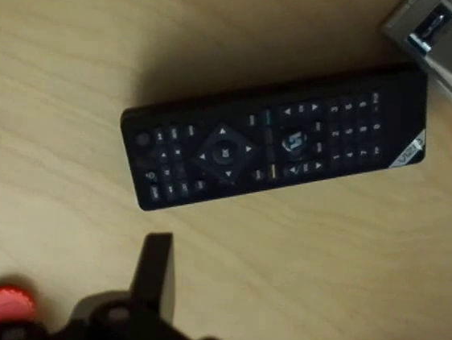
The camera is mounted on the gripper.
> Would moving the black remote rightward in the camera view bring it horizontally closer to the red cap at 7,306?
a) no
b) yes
a
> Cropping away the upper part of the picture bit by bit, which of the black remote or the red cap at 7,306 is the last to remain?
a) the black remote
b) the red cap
b
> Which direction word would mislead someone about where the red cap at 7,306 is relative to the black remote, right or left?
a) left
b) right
b
